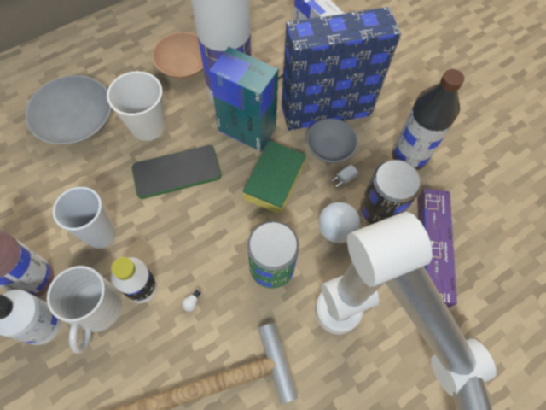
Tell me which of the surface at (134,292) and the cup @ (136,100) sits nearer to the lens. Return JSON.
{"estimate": "surface at (134,292)"}

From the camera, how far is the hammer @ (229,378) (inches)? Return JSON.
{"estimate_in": 25.6}

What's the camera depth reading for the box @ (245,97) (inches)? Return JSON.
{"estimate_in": 28.1}

